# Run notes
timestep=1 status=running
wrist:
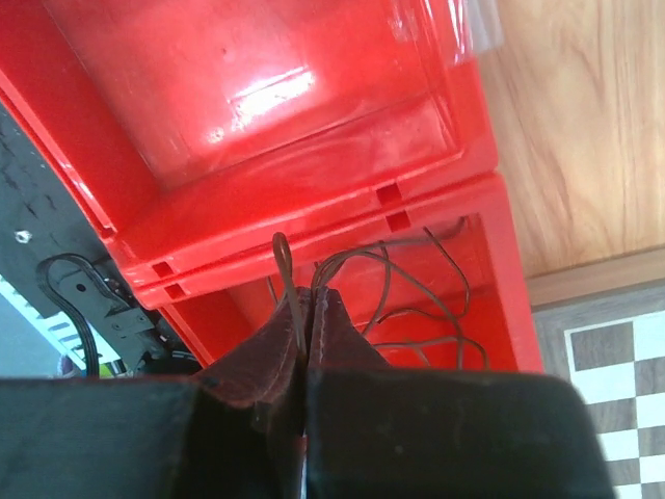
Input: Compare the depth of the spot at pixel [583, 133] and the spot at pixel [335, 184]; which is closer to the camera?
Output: The spot at pixel [583, 133] and the spot at pixel [335, 184] differ in depth, and the closer of them is the spot at pixel [335, 184].
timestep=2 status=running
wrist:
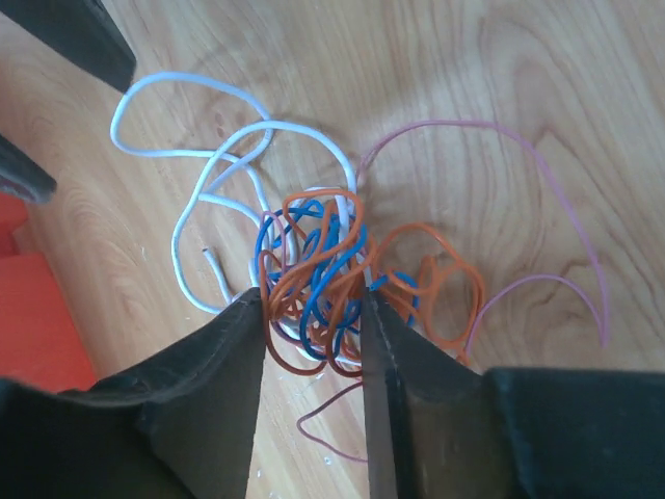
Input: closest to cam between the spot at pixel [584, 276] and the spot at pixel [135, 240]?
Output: Out of the spot at pixel [584, 276] and the spot at pixel [135, 240], closest to the camera is the spot at pixel [584, 276].
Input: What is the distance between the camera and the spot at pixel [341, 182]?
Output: Relative to the camera, the spot at pixel [341, 182] sits at a depth of 162 mm.
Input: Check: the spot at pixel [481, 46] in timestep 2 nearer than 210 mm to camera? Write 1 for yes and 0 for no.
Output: 1
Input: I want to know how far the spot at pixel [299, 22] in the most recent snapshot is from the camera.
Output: The spot at pixel [299, 22] in the most recent snapshot appears at a camera distance of 157 mm.
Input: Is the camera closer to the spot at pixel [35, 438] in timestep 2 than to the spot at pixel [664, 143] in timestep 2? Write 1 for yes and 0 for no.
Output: 1
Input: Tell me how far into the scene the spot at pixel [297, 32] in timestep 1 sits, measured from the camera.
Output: The picture puts the spot at pixel [297, 32] in timestep 1 at a depth of 189 mm.
